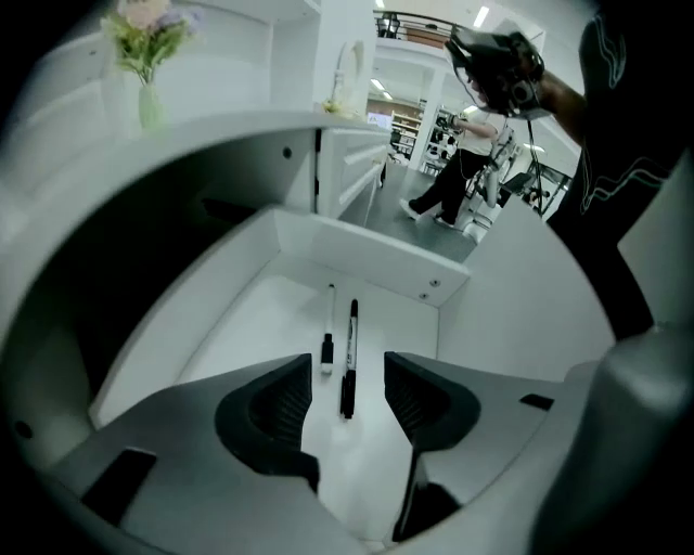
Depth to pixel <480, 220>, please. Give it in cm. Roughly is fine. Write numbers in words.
Two hundred ten centimetres
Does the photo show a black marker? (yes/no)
Yes
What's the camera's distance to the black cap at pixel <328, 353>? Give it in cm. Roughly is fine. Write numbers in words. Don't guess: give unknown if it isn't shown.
Seventeen centimetres
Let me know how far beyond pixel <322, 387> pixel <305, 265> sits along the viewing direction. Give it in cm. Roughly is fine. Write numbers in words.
Nine centimetres
